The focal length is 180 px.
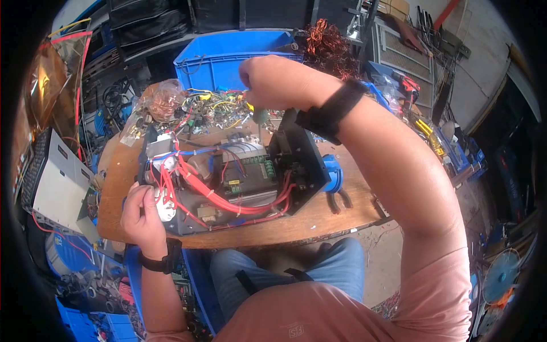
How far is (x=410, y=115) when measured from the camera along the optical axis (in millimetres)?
692

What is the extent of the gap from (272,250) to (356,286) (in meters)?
0.691

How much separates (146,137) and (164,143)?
0.139 ft

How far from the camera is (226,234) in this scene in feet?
1.309

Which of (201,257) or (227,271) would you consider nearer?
(227,271)

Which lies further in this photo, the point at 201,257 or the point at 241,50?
the point at 201,257

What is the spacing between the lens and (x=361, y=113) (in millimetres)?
140

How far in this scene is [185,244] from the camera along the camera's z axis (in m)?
0.358

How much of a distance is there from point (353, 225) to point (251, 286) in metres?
0.355

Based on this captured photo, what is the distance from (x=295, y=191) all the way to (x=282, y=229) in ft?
0.354

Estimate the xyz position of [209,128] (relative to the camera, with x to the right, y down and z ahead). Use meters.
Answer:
(-0.235, -0.130, 0.555)

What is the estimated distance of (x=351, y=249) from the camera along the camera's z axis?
57.5 cm

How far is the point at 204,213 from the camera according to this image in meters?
0.360

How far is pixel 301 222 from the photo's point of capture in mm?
428

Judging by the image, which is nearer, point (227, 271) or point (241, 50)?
point (227, 271)

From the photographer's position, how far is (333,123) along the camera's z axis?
0.157 m

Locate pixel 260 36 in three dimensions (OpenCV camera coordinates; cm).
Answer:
(-9.3, -66.6, 71.0)

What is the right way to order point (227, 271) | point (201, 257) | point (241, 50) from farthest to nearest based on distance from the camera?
point (201, 257) > point (241, 50) > point (227, 271)

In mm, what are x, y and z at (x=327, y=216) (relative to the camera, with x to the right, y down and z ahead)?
(128, 133, 443)

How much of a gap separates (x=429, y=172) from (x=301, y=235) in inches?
13.65

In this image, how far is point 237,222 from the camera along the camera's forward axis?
380mm

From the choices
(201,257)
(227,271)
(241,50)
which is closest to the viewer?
(227,271)

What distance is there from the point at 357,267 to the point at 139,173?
69.0 centimetres
